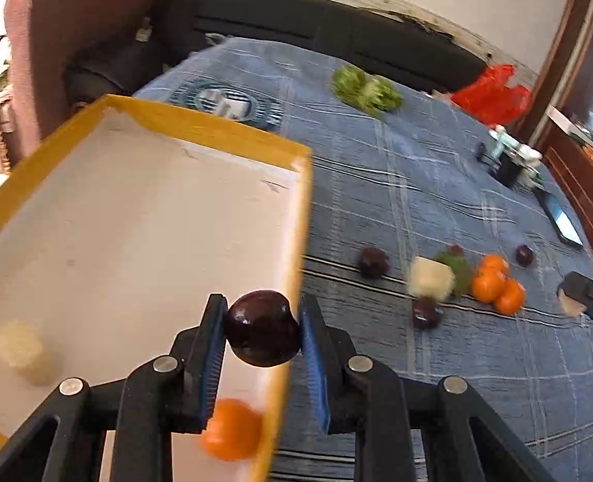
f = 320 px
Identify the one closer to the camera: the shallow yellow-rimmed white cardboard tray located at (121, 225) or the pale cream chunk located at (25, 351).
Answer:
pale cream chunk
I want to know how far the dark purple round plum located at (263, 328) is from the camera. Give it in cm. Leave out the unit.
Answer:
10.4
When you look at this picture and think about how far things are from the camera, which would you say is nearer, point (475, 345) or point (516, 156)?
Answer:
point (475, 345)
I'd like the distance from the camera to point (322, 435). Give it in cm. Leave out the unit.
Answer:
17.0
